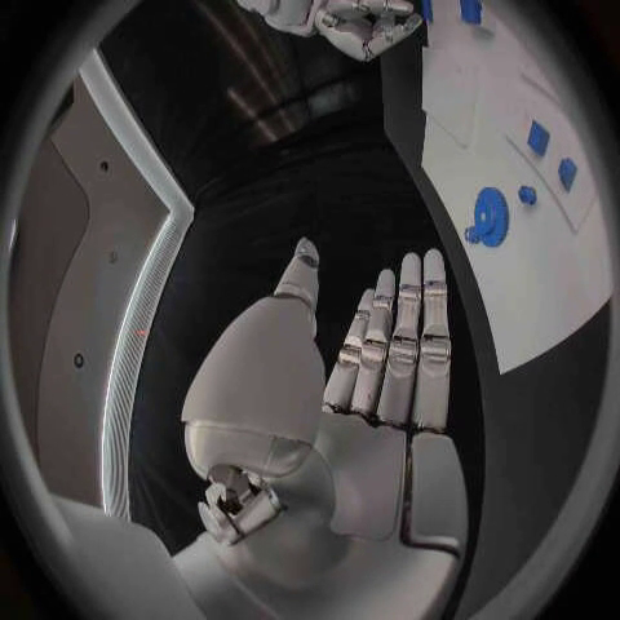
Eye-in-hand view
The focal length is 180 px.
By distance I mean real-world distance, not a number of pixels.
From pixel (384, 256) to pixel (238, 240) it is 33.0 inches.
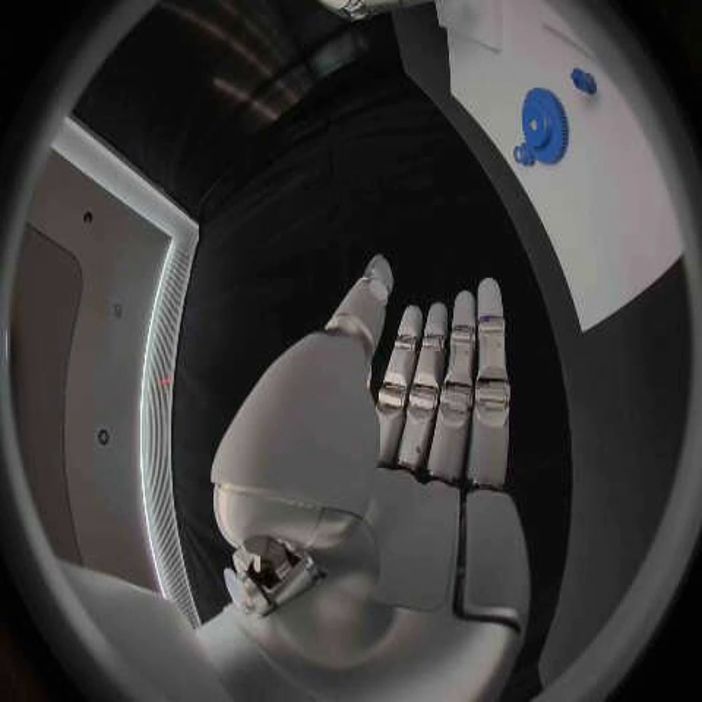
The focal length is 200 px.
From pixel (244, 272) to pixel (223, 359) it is 14.3 inches.
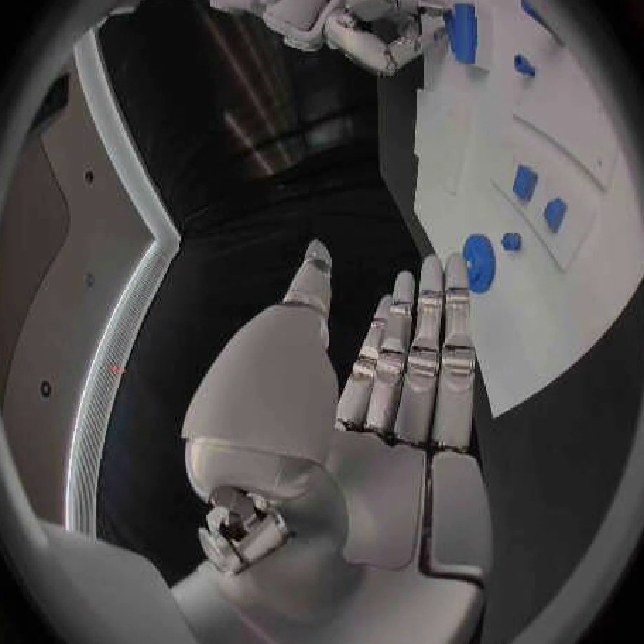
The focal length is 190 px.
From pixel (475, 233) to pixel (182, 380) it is 42.9 inches.
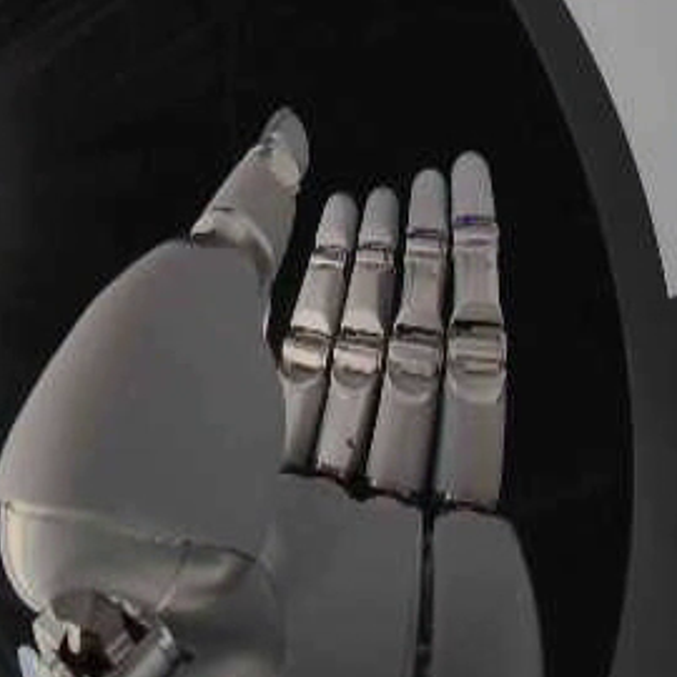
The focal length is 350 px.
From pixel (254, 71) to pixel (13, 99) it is 39.0 inches.
